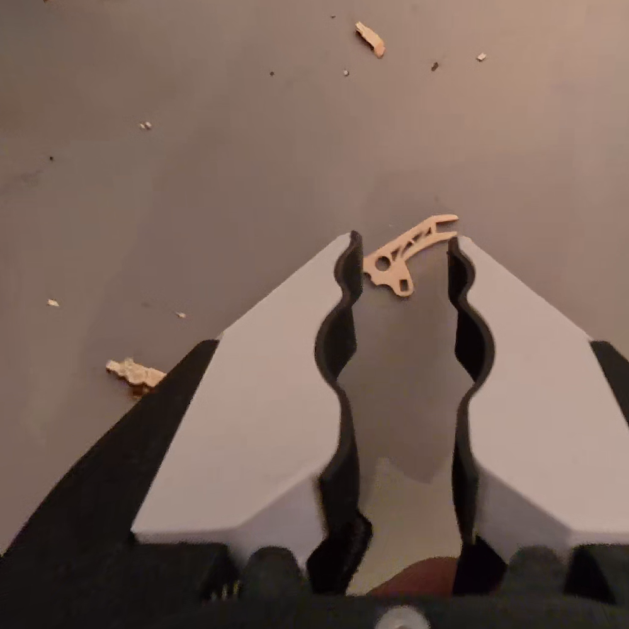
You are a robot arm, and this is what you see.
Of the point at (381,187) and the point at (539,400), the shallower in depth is the point at (539,400).
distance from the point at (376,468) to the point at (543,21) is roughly 15.3 cm
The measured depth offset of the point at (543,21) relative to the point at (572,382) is 6.3 cm.
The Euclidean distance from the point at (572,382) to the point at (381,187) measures 9.8 cm.
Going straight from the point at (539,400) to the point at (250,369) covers 4.9 cm.
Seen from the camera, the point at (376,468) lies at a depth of 17.2 cm.
